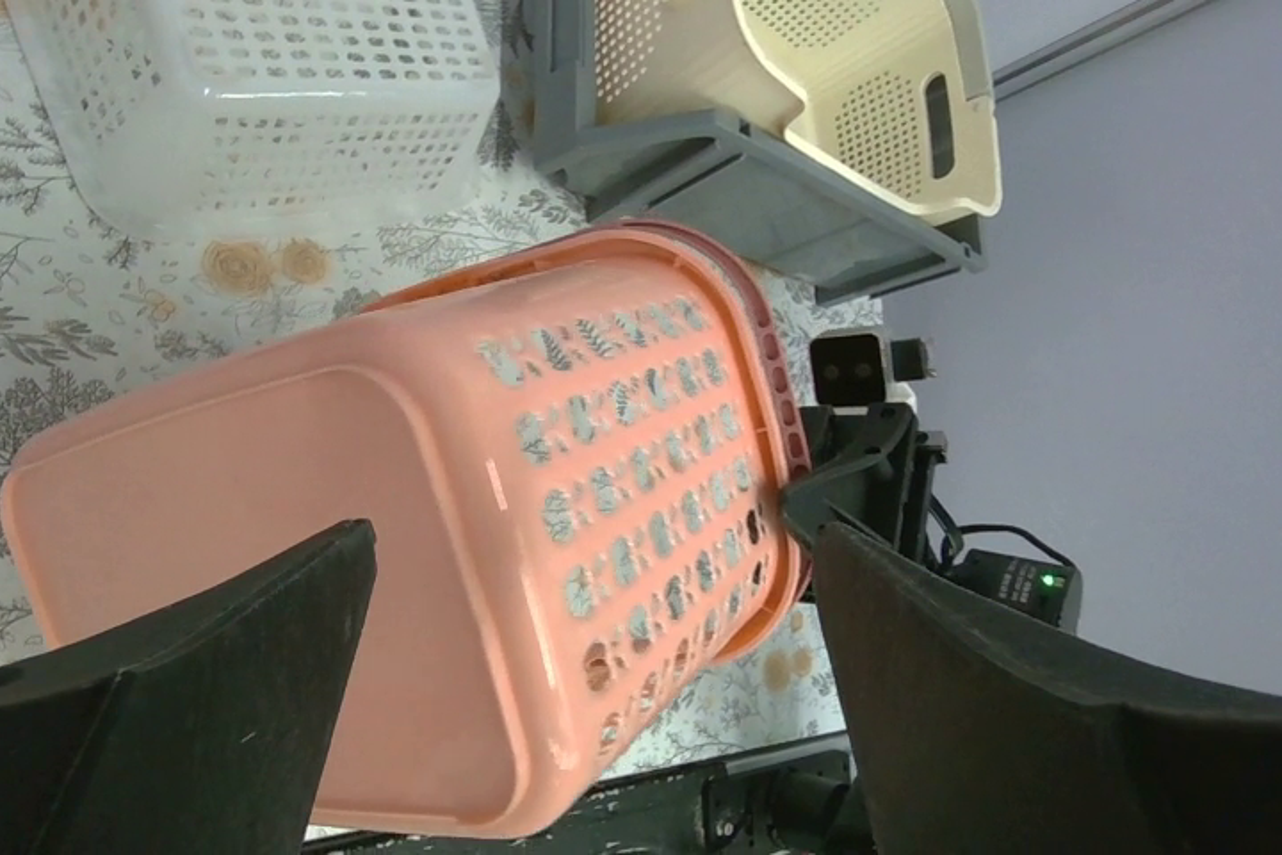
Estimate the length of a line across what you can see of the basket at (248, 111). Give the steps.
Physical size ~ 23.7 cm
Opposite edges: (52, 120), (486, 120)
Size in pixels = 486 - 52 = 434 px
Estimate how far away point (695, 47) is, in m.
0.507
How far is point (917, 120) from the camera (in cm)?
76.8
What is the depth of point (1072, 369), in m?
0.826
